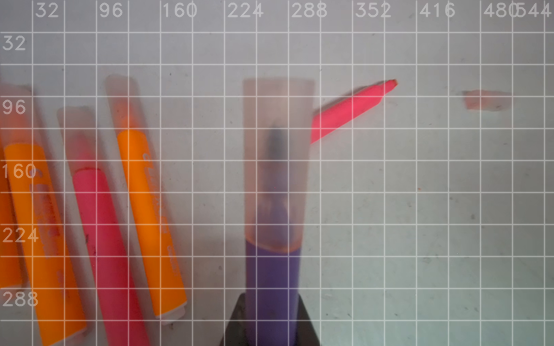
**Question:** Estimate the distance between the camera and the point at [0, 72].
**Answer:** Somewhere near 13.1 centimeters.

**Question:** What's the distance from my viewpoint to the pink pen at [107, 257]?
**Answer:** About 10.6 centimeters from the camera.

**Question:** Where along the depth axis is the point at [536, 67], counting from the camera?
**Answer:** Roughly 25.2 centimeters.

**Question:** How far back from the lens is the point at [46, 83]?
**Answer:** Roughly 13.5 centimeters.

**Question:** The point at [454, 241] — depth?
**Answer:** 16.8 centimeters or so.

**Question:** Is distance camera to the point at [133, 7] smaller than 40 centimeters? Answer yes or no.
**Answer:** yes

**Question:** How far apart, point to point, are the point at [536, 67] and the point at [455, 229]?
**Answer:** approx 21.5 centimeters

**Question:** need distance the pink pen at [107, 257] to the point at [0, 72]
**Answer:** Around 12.9 centimeters, point to point.

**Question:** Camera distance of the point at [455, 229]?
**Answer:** It's roughly 17.1 centimeters from the lens.

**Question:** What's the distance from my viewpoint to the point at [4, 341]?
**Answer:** That's 9.8 centimeters.

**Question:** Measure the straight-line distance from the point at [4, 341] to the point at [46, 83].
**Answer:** It's about 13.0 centimeters.

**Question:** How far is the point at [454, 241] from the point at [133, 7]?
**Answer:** Around 28.1 centimeters.

